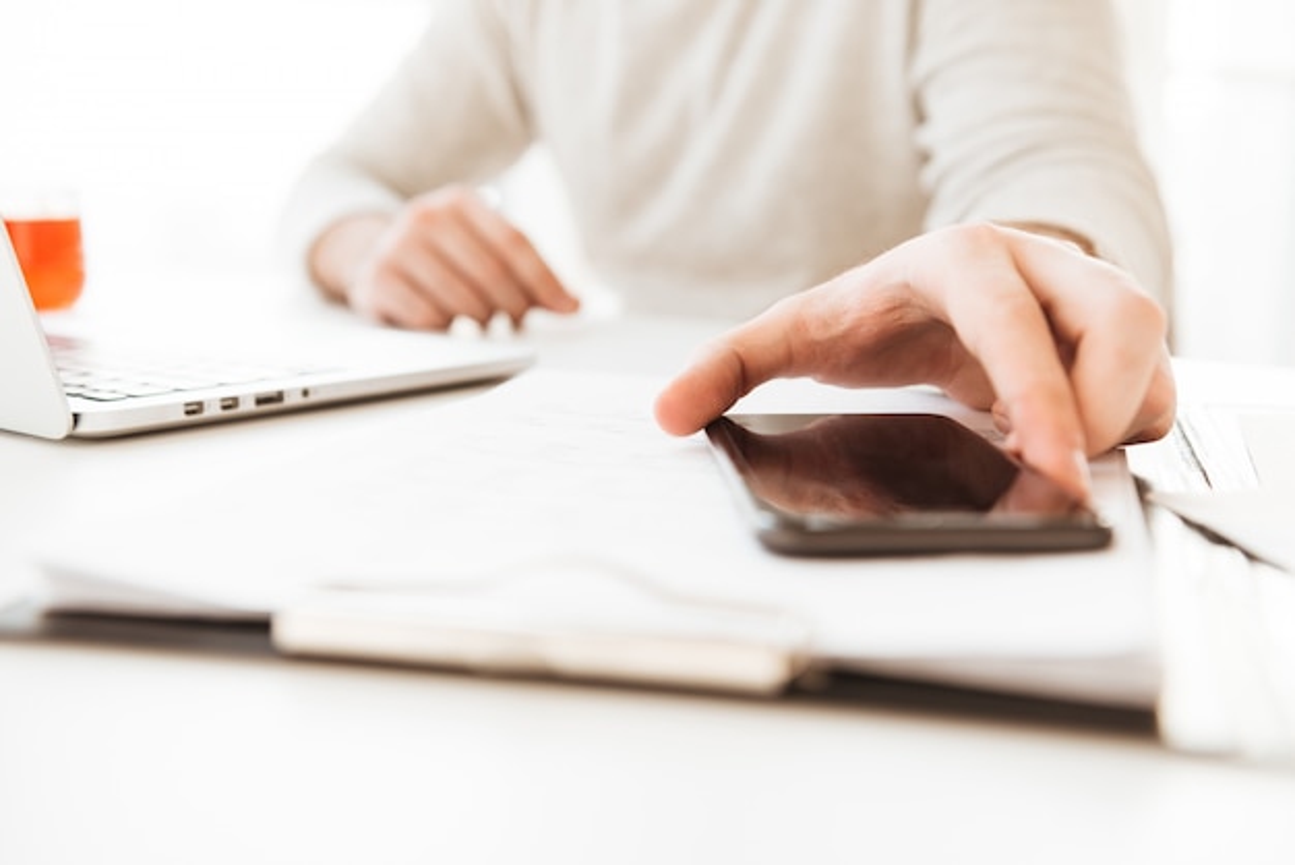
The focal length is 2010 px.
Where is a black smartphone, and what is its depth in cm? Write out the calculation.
Location: (892, 485)
Opposite edges: (718, 456), (1107, 526)
Size in the image = √((1107 - 718)² + (526 - 456)²) = 395 px
True size ≈ 8.3 cm
Depth = focal length · true size / size in the image = 2010 · 8.3 / 395 = 42.2 cm
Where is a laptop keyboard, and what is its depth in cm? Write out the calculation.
Location: (149, 371)
Opposite edges: (58, 369), (309, 371)
Size in the image = √((309 - 58)² + (371 - 369)²) = 251 px
True size ≈ 7.6 cm
Depth = focal length · true size / size in the image = 2010 · 7.6 / 251 = 60.9 cm
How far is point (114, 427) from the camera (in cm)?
53.8
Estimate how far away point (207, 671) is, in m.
0.374
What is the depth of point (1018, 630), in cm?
35.6
